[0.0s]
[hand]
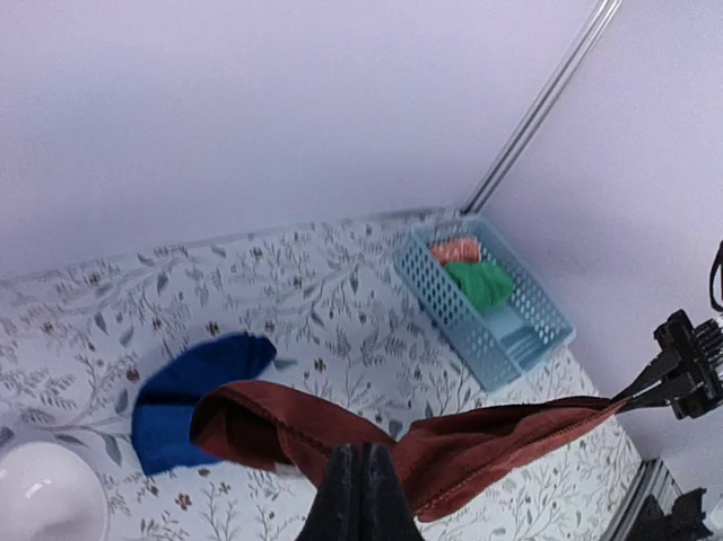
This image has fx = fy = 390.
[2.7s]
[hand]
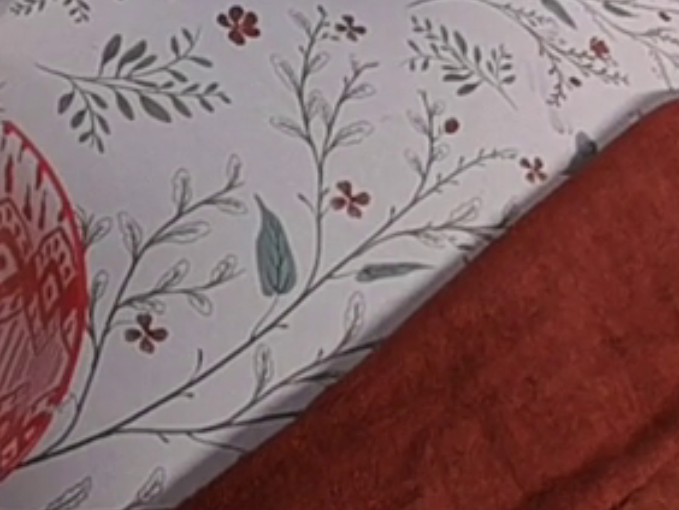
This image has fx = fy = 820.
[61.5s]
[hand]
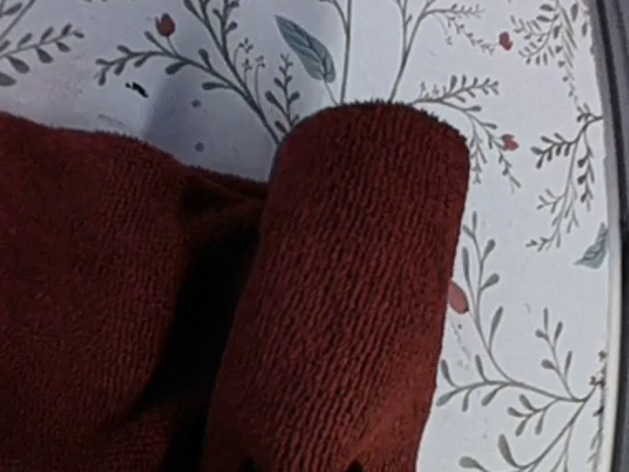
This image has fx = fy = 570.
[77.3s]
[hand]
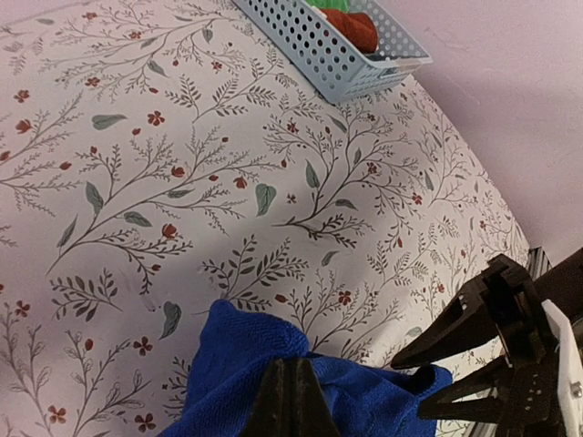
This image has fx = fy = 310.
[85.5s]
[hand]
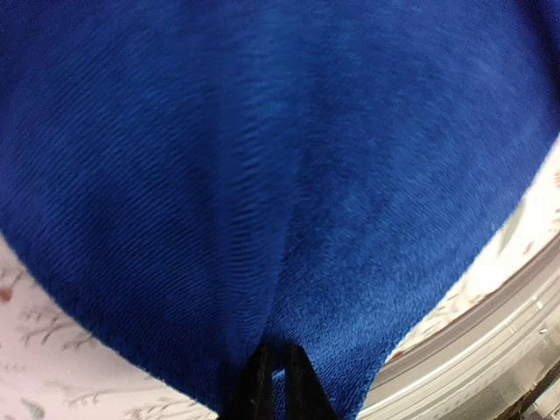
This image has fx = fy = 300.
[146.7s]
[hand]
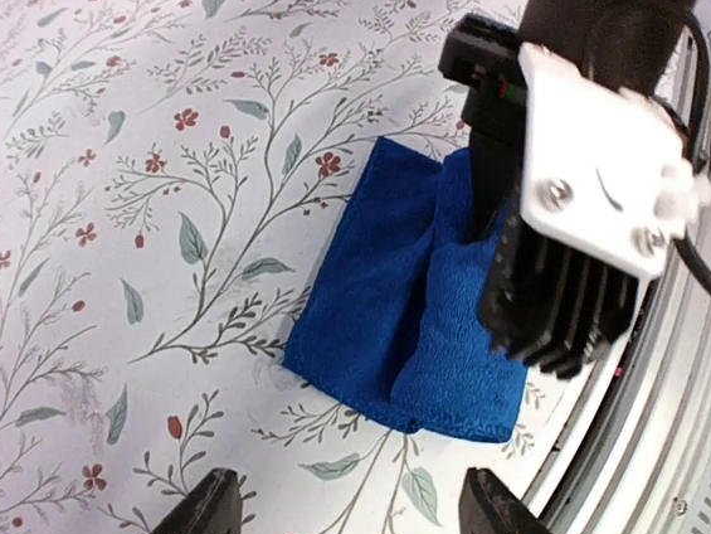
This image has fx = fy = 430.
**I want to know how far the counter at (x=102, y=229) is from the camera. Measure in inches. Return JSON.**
{"value_in": 8.4}

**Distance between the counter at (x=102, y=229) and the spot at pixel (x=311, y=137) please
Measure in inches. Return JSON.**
{"value_in": 5.2}

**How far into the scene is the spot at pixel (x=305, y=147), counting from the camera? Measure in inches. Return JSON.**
{"value_in": 9.6}

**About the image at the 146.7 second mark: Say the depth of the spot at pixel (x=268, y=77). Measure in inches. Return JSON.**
{"value_in": 10.2}

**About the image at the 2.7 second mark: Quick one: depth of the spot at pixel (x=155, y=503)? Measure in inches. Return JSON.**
{"value_in": 9.0}

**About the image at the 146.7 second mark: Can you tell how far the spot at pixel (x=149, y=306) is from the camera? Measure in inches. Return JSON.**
{"value_in": 8.0}

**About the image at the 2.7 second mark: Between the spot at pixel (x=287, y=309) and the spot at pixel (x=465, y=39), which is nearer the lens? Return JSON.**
{"value": "spot at pixel (x=287, y=309)"}

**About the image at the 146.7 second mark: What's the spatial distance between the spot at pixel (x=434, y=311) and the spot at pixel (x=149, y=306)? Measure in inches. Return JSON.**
{"value_in": 5.6}

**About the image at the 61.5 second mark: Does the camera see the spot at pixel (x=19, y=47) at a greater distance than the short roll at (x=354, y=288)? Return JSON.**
{"value": true}

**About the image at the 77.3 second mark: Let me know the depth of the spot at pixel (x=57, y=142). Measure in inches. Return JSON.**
{"value_in": 8.1}

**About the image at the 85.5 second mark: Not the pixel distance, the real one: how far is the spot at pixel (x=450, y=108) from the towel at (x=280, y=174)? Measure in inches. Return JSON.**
{"value_in": 2.2}

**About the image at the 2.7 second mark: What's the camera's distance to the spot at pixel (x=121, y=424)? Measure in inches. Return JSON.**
{"value_in": 9.2}

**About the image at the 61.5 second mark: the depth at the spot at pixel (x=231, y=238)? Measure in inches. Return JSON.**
{"value_in": 4.5}

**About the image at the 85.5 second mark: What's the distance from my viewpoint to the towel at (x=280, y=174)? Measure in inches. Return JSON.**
{"value_in": 2.8}

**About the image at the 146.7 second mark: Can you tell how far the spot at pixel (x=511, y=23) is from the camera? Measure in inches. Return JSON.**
{"value_in": 12.3}

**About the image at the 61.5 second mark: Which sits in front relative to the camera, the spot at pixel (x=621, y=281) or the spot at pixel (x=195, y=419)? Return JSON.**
{"value": "spot at pixel (x=195, y=419)"}

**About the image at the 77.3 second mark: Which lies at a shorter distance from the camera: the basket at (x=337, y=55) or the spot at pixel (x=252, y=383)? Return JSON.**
{"value": "spot at pixel (x=252, y=383)"}

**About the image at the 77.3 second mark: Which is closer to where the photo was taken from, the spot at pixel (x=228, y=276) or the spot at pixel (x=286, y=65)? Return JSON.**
{"value": "spot at pixel (x=228, y=276)"}

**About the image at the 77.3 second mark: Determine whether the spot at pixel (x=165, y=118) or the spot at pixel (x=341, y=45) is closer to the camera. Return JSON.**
{"value": "spot at pixel (x=165, y=118)"}

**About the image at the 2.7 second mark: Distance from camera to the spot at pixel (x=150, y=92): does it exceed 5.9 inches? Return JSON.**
{"value": true}

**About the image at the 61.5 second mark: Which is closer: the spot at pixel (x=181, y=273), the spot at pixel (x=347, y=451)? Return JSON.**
{"value": "spot at pixel (x=347, y=451)"}

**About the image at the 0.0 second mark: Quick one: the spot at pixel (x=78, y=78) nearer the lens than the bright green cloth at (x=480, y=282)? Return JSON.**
{"value": true}

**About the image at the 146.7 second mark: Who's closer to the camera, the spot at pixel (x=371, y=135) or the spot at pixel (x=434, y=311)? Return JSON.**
{"value": "spot at pixel (x=434, y=311)"}

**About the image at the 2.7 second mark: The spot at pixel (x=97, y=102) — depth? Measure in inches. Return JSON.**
{"value_in": 10.5}

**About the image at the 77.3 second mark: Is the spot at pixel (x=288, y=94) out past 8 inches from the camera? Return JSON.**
{"value": true}

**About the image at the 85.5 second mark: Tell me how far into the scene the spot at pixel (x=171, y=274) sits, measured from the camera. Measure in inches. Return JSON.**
{"value_in": 3.0}

